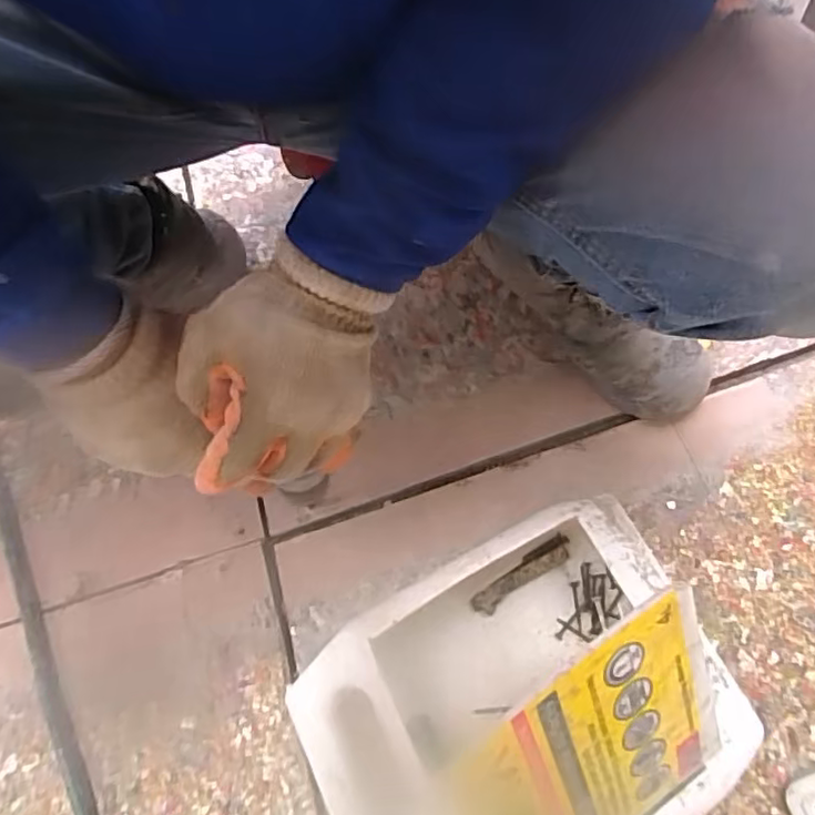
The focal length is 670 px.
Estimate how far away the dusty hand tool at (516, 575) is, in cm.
54.0
